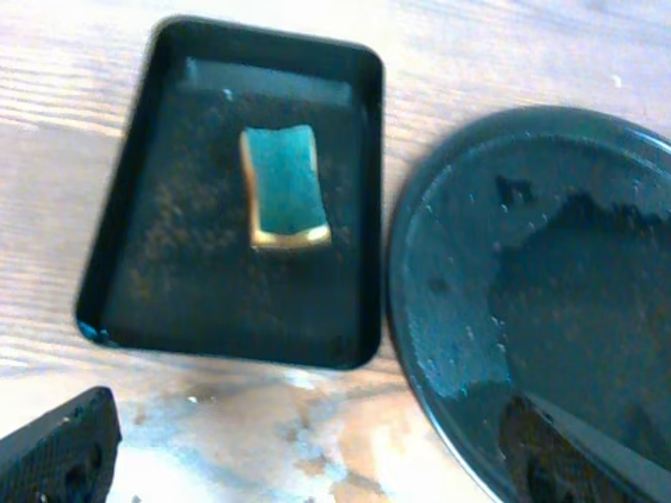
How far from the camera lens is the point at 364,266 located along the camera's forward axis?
339mm

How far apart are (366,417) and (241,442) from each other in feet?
0.271

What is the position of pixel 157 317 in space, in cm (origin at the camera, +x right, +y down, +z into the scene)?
(-11.9, 4.4, 29.6)

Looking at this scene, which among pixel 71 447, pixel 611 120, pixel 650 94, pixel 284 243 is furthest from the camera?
pixel 650 94

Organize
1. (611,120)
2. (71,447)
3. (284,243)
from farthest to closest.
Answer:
(611,120) > (284,243) > (71,447)

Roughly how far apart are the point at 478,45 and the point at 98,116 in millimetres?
366

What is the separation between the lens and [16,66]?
0.354m

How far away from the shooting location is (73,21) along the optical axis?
38.2 cm

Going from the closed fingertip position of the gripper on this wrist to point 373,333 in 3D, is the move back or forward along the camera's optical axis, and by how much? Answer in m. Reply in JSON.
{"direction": "forward", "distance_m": 0.206}

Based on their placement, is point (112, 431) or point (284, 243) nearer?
point (112, 431)

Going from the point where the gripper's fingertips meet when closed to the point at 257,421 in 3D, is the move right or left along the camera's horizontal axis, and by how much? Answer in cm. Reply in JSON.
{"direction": "left", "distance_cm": 4.3}

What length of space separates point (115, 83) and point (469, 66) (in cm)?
32.7

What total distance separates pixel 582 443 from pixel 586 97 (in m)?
0.481

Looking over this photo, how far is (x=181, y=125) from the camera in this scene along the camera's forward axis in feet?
1.173

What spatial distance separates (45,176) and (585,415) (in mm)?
426

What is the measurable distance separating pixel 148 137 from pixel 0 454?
12.64 inches

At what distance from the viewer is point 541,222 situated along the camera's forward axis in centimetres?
38.8

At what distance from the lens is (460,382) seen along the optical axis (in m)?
0.319

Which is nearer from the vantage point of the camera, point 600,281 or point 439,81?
point 600,281

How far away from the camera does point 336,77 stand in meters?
0.396

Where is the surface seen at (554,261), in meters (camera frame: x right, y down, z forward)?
(0.175, 0.008, 0.374)

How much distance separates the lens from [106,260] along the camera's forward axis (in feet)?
0.953

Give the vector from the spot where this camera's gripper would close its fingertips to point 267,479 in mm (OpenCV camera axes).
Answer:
(-35, 106, 179)

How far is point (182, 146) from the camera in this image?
1.149 feet

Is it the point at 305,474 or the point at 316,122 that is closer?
the point at 305,474

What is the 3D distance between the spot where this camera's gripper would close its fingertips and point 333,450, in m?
0.214

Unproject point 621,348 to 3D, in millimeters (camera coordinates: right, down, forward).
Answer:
(216, 74, 354)
